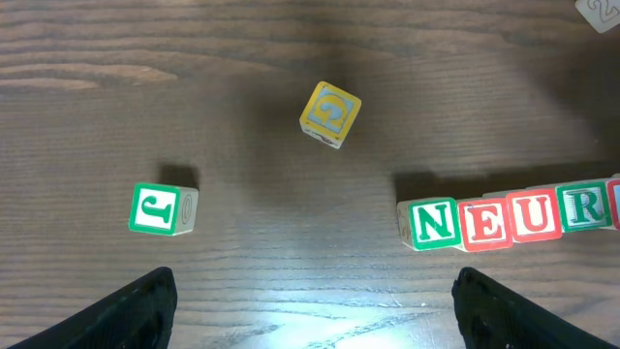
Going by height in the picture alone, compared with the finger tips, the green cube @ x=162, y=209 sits higher.
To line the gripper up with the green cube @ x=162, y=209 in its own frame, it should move 9.3 cm to the left and 3.3 cm down.
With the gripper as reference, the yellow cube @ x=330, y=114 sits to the right.
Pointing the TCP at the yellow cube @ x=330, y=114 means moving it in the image up.
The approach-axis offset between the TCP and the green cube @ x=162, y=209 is 9.5 cm.
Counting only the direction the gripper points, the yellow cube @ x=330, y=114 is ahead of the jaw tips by 12.1 cm.
